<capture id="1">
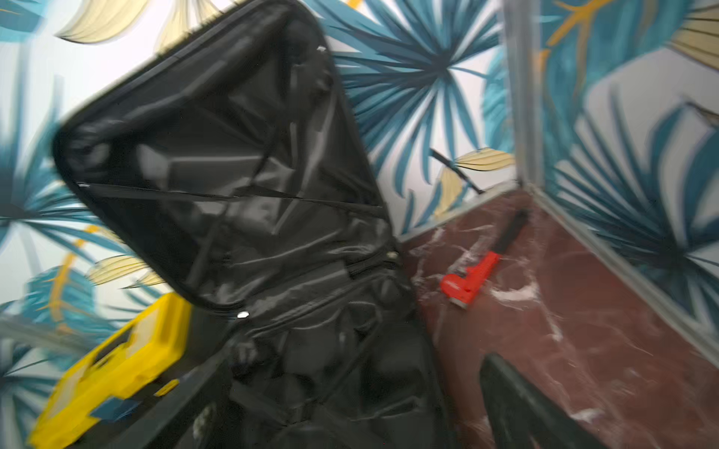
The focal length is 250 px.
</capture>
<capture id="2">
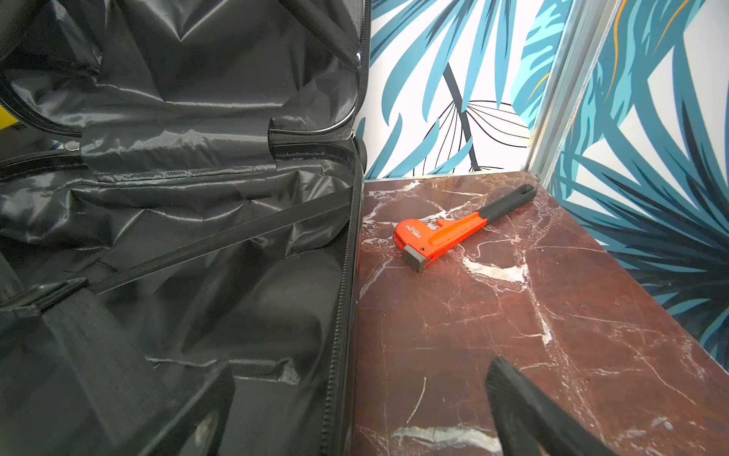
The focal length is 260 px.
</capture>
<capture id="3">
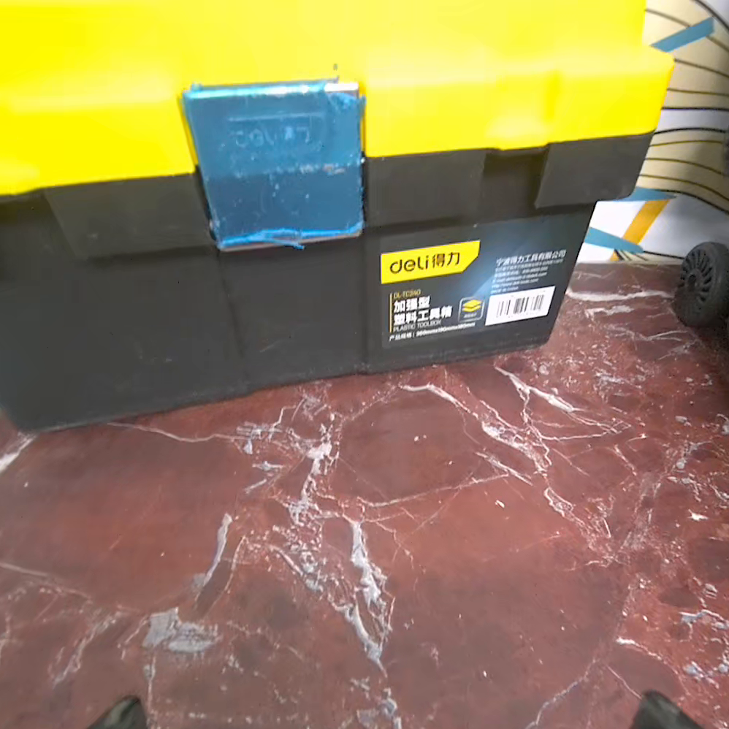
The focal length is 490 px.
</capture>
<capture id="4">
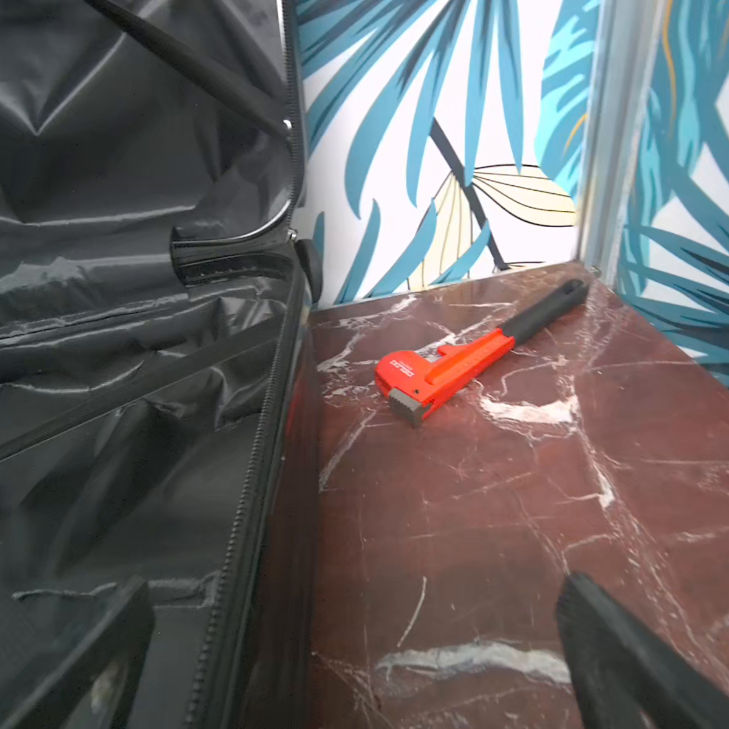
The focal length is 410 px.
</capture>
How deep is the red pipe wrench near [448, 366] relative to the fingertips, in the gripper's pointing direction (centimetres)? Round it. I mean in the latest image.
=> 22 cm
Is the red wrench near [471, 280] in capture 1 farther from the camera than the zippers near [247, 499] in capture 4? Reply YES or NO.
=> YES
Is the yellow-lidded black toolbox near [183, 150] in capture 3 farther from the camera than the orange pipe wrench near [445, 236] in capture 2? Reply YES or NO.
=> NO
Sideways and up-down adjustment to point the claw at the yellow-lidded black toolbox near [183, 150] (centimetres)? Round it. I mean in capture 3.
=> left 8 cm and up 9 cm
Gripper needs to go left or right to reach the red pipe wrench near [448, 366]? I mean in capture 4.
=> right
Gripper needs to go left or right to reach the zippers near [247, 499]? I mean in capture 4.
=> left
